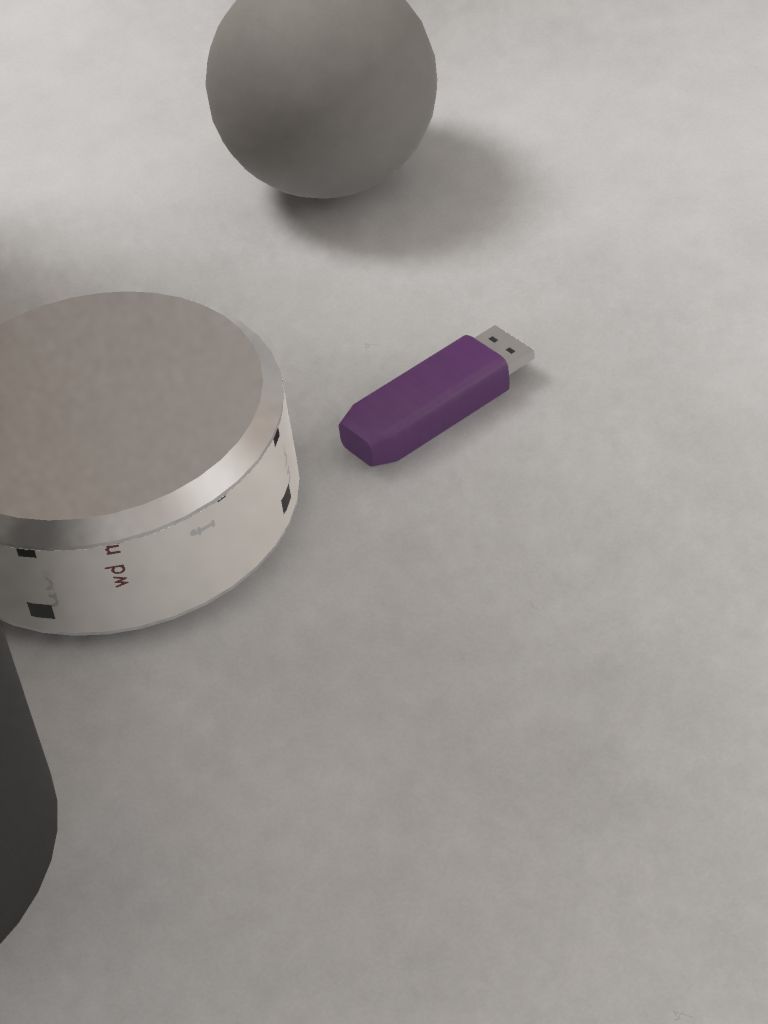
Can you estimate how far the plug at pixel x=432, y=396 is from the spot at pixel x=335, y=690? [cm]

That's roughly 8.4 cm.

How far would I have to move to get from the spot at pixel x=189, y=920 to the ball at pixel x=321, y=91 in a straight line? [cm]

Best guess: 22.3 cm.

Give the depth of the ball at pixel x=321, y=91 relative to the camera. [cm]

Close to 53.5 cm.

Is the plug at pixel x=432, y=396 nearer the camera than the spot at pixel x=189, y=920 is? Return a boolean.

False

